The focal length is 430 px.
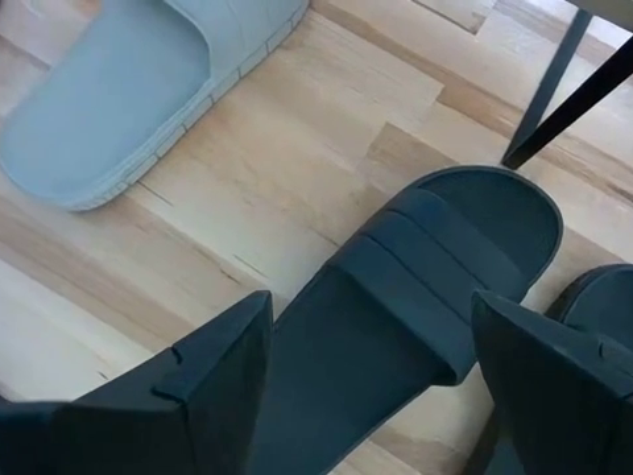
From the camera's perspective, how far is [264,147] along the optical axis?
0.948 ft

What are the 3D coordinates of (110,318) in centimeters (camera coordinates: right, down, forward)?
(-12.9, 5.1, 27.6)

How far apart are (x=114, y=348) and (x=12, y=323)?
0.220 ft

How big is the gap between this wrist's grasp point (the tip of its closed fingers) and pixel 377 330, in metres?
0.13

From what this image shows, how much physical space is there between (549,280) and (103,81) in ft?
1.02

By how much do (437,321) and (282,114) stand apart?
0.566 ft

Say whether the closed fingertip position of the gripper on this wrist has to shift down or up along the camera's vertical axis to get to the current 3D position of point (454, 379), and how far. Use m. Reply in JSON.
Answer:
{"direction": "down", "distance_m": 0.051}

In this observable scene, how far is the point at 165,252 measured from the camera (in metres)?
0.28

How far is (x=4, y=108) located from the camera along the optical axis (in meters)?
0.30

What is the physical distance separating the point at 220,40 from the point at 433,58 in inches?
5.65

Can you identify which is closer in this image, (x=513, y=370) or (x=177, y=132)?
(x=513, y=370)

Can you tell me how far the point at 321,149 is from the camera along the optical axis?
287mm

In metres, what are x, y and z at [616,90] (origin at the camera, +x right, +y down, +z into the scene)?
(0.209, -0.102, 0.283)

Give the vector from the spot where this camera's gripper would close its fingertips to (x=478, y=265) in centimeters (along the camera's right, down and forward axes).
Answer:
(6.6, -0.4, 10.7)

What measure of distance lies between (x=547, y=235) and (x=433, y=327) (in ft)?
0.33

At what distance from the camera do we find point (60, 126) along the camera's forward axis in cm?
27.3

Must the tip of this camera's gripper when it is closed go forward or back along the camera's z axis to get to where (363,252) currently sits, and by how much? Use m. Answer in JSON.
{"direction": "forward", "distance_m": 0.110}

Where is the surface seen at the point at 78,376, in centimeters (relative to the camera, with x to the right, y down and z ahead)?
(-14.6, 8.6, 27.1)

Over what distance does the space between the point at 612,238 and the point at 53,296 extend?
14.28 inches

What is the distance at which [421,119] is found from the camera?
286mm

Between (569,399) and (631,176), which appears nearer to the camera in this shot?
(569,399)

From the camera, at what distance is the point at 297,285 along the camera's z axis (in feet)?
0.90

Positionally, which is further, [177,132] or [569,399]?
[177,132]

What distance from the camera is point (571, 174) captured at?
275mm

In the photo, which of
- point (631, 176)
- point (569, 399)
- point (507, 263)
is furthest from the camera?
point (631, 176)

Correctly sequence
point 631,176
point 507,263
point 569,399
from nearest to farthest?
point 569,399
point 507,263
point 631,176

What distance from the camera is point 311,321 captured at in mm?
243
